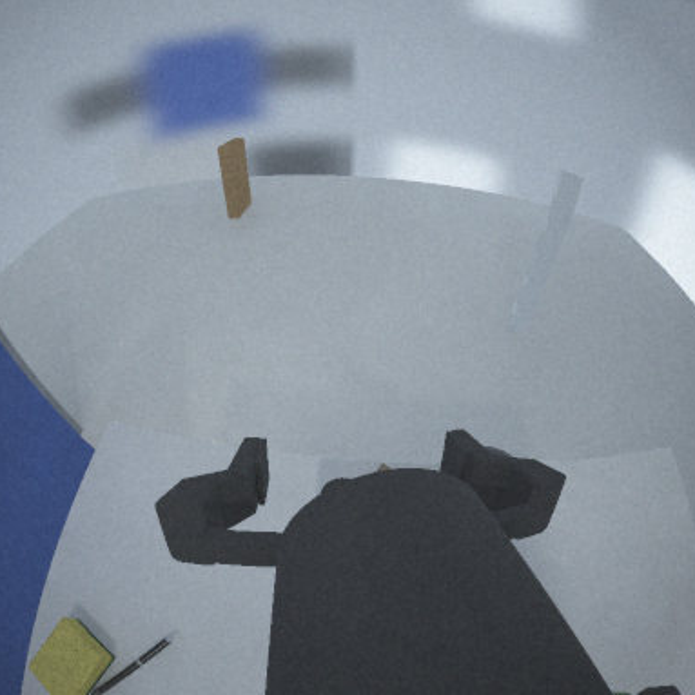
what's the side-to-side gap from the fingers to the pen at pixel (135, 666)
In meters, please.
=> left by 0.192
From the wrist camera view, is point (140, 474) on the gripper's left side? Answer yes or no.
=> Yes
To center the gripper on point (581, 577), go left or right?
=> right
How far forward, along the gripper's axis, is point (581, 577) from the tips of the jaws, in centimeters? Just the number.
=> 4.3
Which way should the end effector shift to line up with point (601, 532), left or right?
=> right
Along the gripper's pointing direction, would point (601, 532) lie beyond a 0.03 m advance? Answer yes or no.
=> Yes
